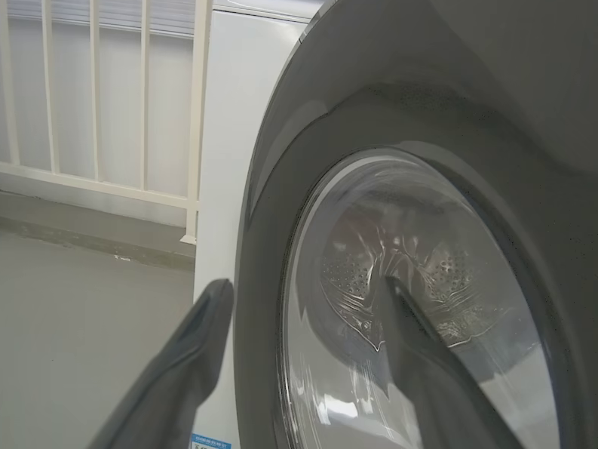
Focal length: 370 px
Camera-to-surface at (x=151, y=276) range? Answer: 1.144 m
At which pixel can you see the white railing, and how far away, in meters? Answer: (x=50, y=80), 1.164 m
